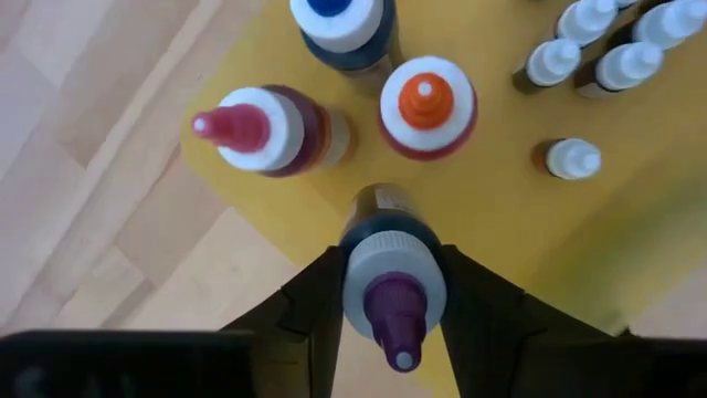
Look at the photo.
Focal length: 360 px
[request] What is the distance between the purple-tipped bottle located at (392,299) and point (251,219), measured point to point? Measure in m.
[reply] 0.165 metres
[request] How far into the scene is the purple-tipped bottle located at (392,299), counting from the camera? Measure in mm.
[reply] 81 millimetres
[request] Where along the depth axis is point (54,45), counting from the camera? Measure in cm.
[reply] 23.6 centimetres
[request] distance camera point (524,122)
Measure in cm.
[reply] 19.3 centimetres
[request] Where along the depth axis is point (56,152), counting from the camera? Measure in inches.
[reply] 9.7 inches
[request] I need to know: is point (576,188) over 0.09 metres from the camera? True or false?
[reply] true
